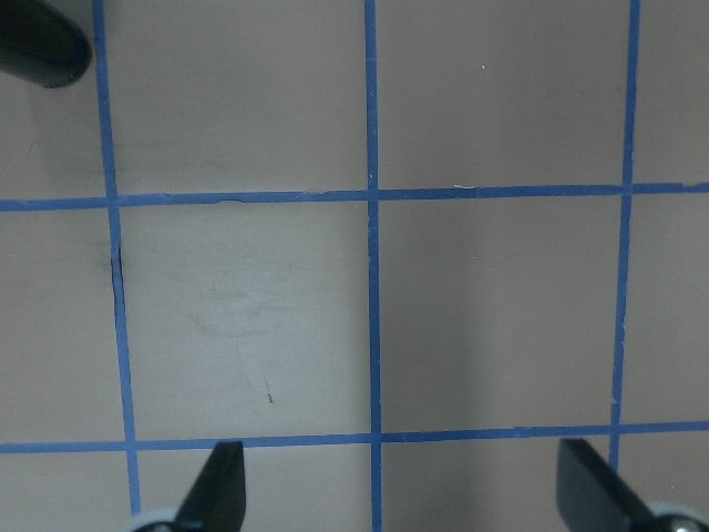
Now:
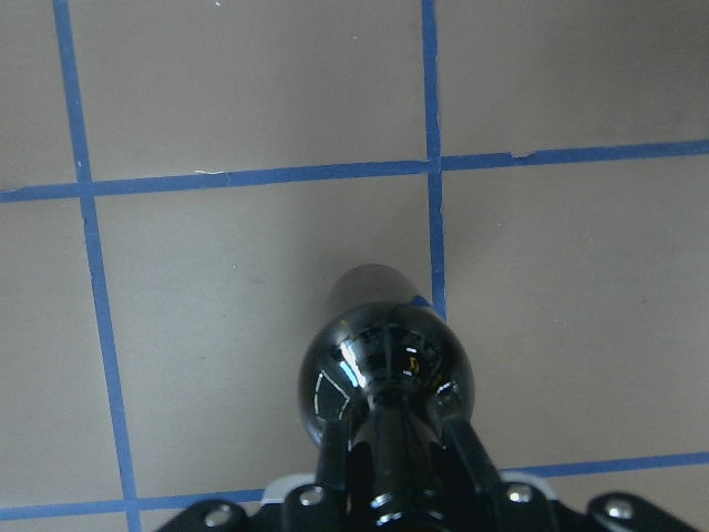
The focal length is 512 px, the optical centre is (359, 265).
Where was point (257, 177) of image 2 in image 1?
[498, 192]
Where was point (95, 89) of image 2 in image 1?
[389, 123]
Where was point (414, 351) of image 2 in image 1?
out of view
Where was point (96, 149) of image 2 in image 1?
[384, 166]
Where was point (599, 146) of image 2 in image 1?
out of view
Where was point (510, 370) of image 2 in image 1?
[669, 345]
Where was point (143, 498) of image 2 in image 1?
[385, 432]
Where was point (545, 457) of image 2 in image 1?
[691, 414]
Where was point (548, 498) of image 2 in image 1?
on the gripper
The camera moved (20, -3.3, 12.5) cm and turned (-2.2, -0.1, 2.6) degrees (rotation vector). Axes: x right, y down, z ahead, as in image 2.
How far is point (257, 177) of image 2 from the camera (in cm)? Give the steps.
Match in image 1: (498, 192)
Lens distortion: small
Without the rotation = (498, 192) rotated by (2.2, 0.1, -2.6) degrees = (496, 165)
Disparity in x = 496 - 257 = 239 px
Pixels from centre = 496 - 359 = 137 px
Depth = (focal length · move right - pixels from centre · move ahead) / disparity = (512 · 20 - 137 · 12.5) / 239 = (10240 - 1712.5) / 239 = 8527.5 / 239 = 35.7 cm
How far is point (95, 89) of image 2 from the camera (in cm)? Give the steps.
Match in image 1: (389, 123)
Lens distortion: small
Without the rotation = (389, 123) rotated by (2.2, 0.1, -2.6) degrees = (383, 100)
Disparity in x = 383 - 95 = 288 px
Pixels from centre = 383 - 359 = 24 px
Depth = (focal length · move right - pixels from centre · move ahead) / disparity = (512 · 20 - 24 · 12.5) / 288 = (10240 - 300) / 288 = 9940 / 288 = 34.5 cm
